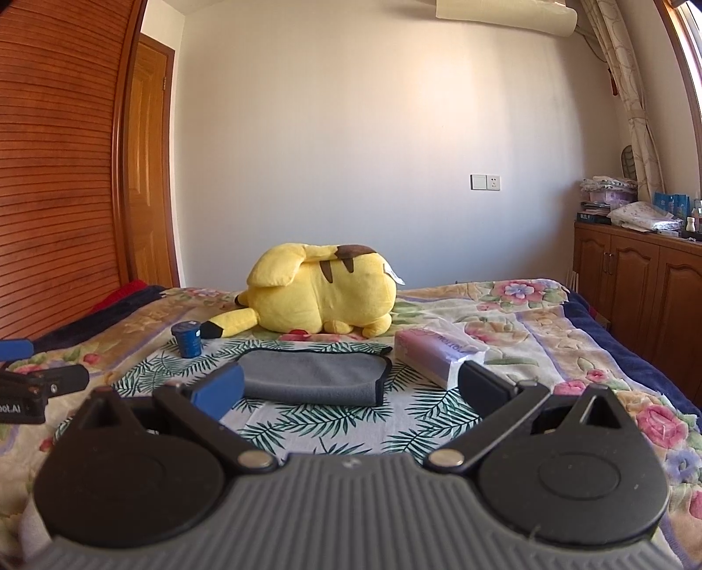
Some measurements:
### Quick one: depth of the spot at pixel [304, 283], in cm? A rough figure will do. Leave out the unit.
78

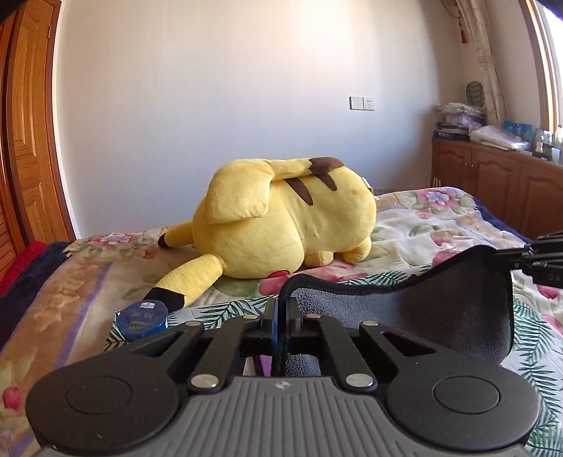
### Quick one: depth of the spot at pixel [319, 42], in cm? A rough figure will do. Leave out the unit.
119

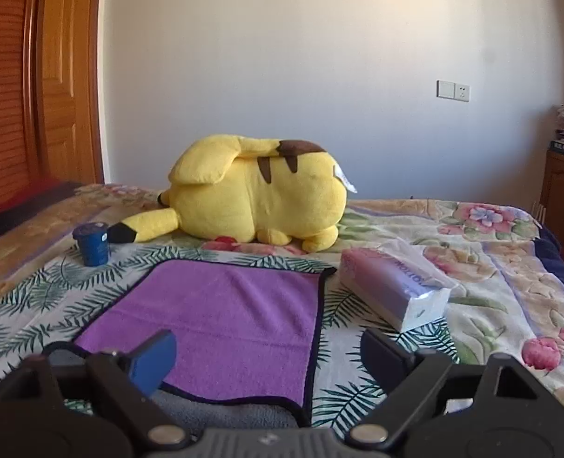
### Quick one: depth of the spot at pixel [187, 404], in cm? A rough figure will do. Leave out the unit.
27

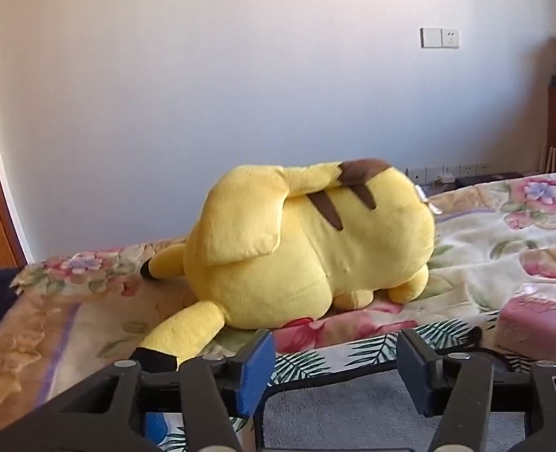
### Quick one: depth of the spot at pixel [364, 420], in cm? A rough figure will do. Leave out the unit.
36

